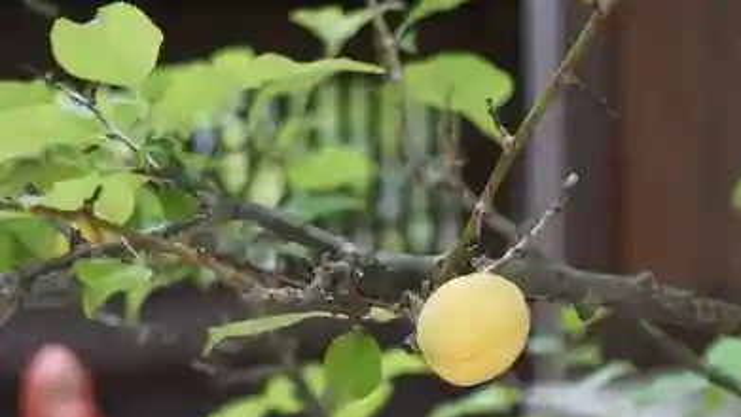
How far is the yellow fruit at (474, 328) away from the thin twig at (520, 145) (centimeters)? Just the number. 7.4
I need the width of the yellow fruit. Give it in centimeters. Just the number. 3.6
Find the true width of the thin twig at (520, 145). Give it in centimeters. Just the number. 0.5
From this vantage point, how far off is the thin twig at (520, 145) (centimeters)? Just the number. 63.5
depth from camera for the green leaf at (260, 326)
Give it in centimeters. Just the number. 67.7
